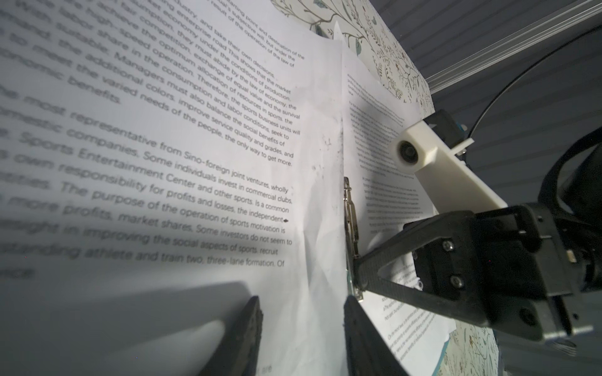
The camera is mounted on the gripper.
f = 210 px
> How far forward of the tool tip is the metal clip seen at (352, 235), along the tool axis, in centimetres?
About 6.8 centimetres.
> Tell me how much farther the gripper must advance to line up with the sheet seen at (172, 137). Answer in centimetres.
Estimated 2.7 centimetres.
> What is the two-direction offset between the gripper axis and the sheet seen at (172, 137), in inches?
It's 2.1 inches to the left and 2.6 inches up.
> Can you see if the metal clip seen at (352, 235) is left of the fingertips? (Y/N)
N
